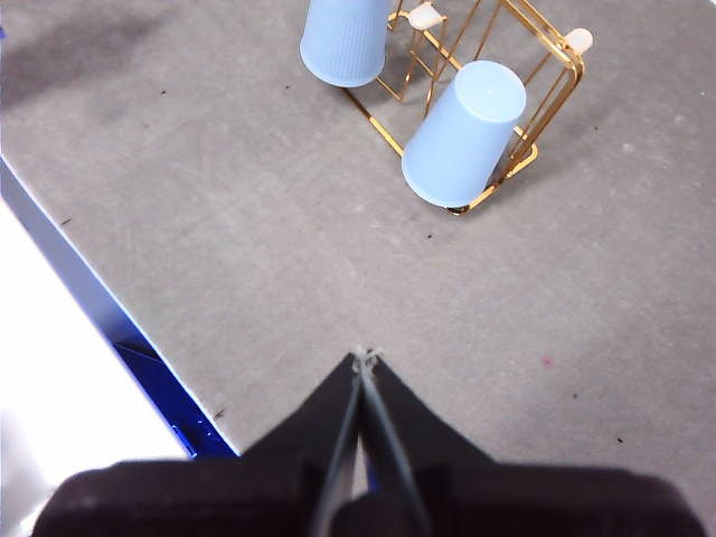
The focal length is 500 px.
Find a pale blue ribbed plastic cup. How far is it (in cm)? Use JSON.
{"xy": [451, 157], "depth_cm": 40.1}
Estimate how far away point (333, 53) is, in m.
0.44
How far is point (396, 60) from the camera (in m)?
0.55
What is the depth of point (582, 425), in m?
0.45
